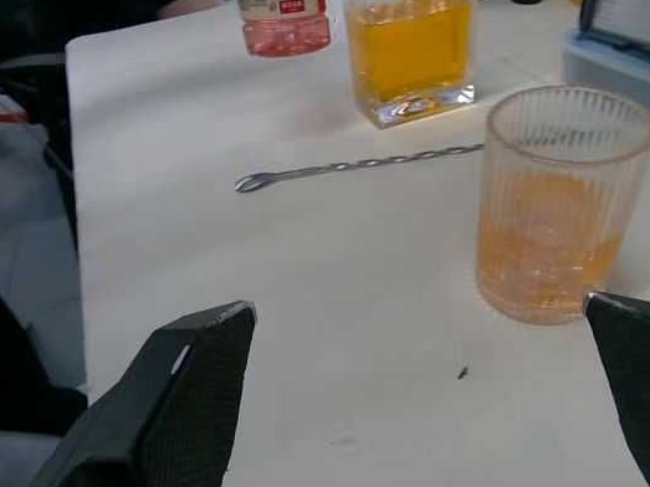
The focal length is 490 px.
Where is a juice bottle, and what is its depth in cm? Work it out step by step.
Position in the image: (287, 22)
Endpoints: (244, 19), (327, 19)
Size in pixels = 327 - 244 = 83 px
True size ≈ 5.7 cm
Distance = focal length · true size / size in pixels = 490 · 5.7 / 83 = 33.7 cm
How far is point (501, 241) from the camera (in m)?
0.230
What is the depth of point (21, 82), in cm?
99.2
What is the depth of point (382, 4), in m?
0.339
